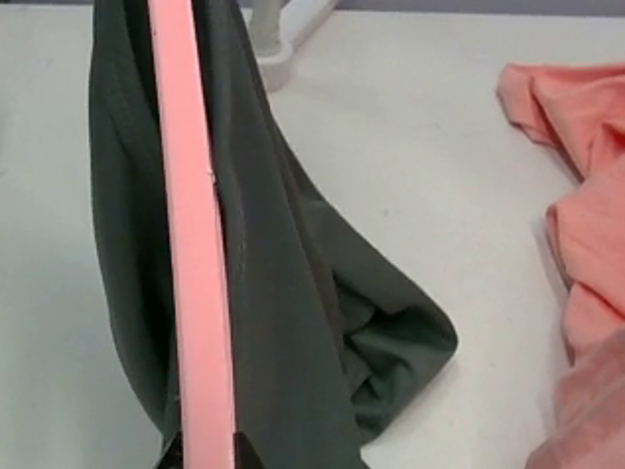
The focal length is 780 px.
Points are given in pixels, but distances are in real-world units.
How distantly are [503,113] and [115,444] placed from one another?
456 millimetres

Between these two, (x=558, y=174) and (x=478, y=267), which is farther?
(x=558, y=174)

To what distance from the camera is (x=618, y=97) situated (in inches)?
26.31

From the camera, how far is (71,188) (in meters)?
0.570

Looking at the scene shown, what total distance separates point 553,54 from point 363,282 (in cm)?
43.4

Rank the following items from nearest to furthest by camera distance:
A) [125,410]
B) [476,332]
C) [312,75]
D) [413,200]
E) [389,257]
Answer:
[125,410]
[476,332]
[389,257]
[413,200]
[312,75]

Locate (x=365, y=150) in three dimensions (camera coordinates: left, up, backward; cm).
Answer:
(-4.1, 6.6, -65.0)

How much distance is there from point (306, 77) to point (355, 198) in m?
0.157

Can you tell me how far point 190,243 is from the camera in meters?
0.108

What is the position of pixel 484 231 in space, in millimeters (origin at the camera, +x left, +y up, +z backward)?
(-126, 0, -602)

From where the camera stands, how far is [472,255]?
58.2 cm

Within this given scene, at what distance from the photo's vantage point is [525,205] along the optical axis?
0.629 meters

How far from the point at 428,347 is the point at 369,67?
1.110 feet

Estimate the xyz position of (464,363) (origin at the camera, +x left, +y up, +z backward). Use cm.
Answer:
(-9.7, -8.4, -50.8)

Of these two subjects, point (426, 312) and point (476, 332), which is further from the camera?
point (476, 332)

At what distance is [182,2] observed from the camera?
0.121 metres

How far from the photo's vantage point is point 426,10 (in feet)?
2.843

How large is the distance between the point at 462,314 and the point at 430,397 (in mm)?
76

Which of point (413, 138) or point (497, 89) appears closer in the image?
point (413, 138)

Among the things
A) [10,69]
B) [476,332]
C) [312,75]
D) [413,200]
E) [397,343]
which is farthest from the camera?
[312,75]

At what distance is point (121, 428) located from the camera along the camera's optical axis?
1.422 ft

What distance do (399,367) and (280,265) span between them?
256mm

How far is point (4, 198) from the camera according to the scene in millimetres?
553
